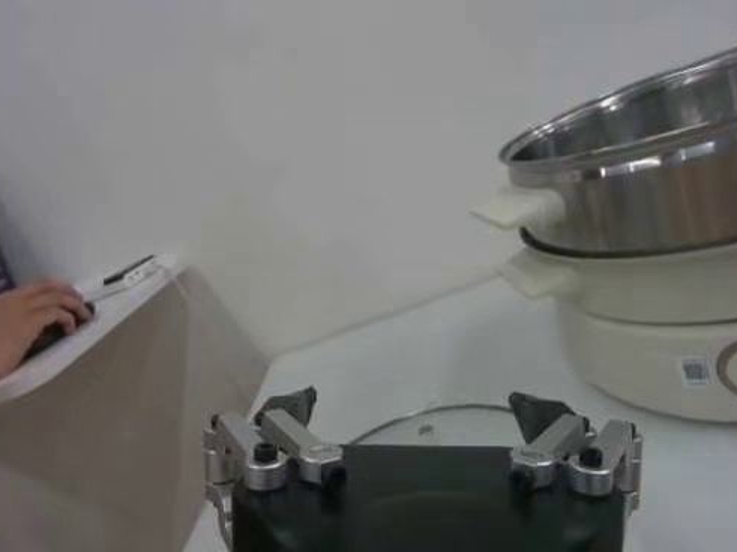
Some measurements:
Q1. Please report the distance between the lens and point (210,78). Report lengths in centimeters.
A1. 68.6 centimeters

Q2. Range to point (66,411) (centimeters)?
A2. 87.2 centimeters

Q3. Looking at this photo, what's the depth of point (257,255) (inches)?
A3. 30.1 inches

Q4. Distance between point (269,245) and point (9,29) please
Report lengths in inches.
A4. 17.4 inches

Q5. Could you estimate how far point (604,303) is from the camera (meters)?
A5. 0.363 meters

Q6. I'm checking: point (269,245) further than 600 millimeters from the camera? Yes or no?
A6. yes

